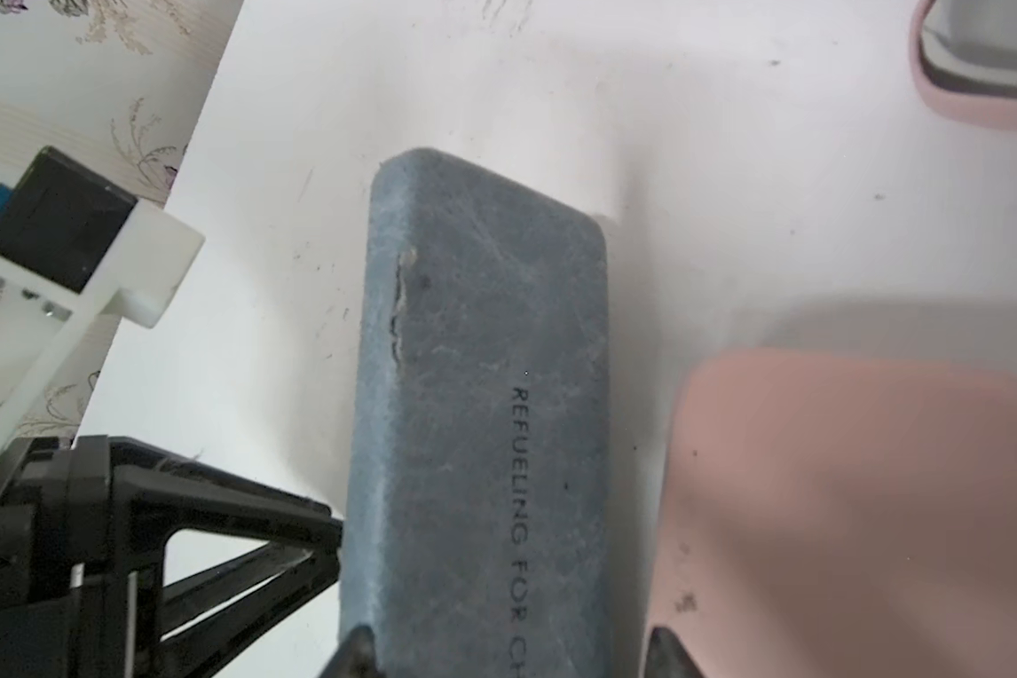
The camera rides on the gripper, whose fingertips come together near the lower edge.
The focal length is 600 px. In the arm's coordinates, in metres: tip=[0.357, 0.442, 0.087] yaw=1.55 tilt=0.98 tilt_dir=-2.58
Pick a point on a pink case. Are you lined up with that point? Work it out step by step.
Pink case: pixel (867, 563)
Going straight down, the gripper lands at: (682, 611)
Gap right in the picture: about 0.047 m
Gap up in the picture: about 0.013 m
Picture right, in the arm's axes = (cos(yaw), sin(yaw)) = (cos(1.55), sin(1.55)) = (0.021, 1.000)
Picture up, in the arm's axes = (-sin(yaw), cos(yaw)) = (-1.000, 0.021)
Move = gap right * picture right + gap up * picture up = 0.047 * (0.021, 1.000) + 0.013 * (-1.000, 0.021) = (-0.012, 0.047) m
Goal = tip + move = (0.357, 0.442) + (-0.012, 0.047) = (0.345, 0.489) m
Length of the move = sqrt((-0.012)^2 + 0.047^2) = 0.049 m
Lined up (within 0.02 m)? 0.049 >= 0.02, so no
